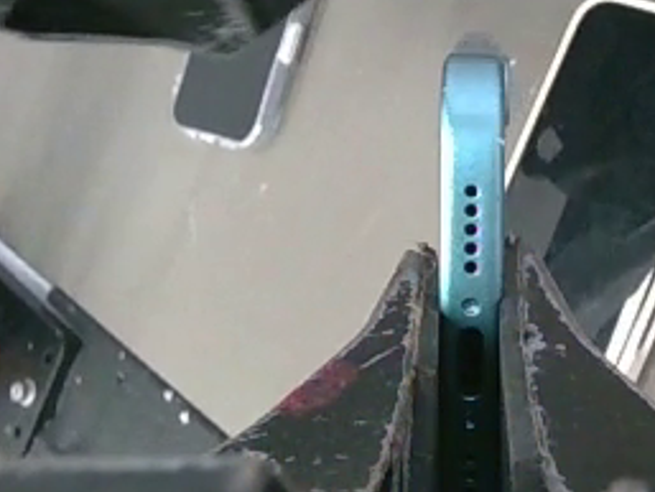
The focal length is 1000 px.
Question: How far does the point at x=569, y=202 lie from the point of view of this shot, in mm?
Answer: Close to 332 mm.

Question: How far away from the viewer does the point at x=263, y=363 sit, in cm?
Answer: Around 45 cm.

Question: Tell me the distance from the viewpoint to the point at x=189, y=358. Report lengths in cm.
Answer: Roughly 48 cm.

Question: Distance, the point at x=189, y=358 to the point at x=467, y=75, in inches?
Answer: approx 15 in

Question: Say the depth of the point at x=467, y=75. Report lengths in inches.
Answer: That's 5 in.

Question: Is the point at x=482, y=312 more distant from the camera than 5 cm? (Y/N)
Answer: Y

